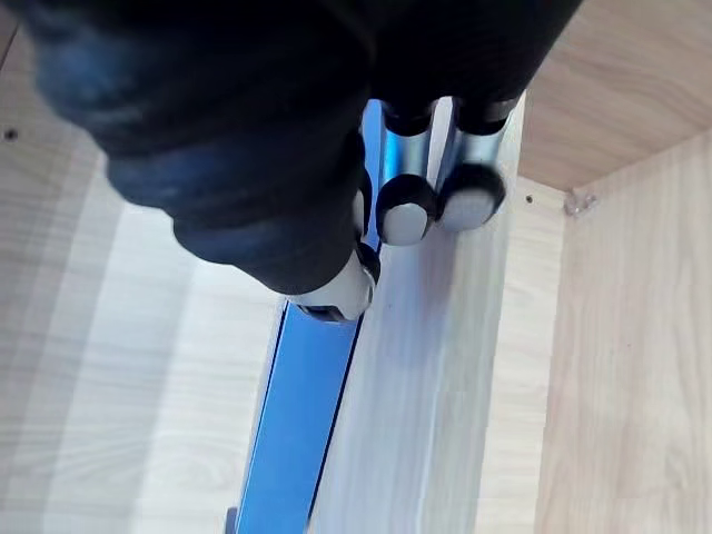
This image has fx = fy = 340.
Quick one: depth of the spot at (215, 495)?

39.3 cm

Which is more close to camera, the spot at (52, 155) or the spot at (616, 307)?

the spot at (52, 155)

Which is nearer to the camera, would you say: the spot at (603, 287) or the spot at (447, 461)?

the spot at (447, 461)

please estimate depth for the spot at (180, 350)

40.6 cm

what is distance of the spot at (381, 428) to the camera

14.2 cm

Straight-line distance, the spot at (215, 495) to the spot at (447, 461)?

39.0 cm

